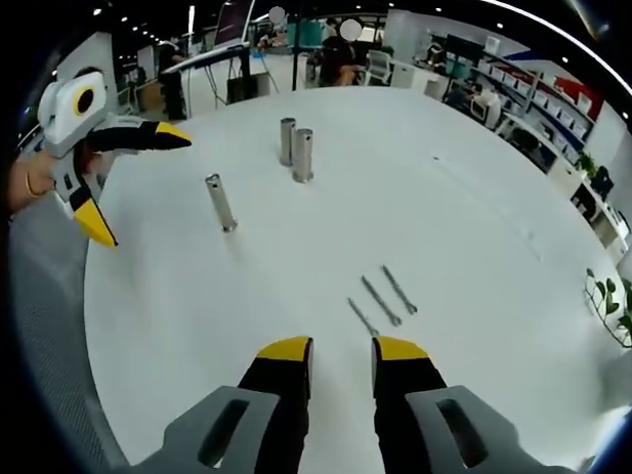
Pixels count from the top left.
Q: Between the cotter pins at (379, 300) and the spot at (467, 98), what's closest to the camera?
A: The cotter pins at (379, 300).
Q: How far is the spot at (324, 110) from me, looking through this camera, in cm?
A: 43.7 centimetres.
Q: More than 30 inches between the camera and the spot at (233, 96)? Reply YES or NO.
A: YES.
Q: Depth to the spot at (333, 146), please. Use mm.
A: 321 millimetres.
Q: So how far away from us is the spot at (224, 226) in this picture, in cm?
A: 20.6 centimetres.
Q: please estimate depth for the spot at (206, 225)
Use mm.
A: 214 millimetres.
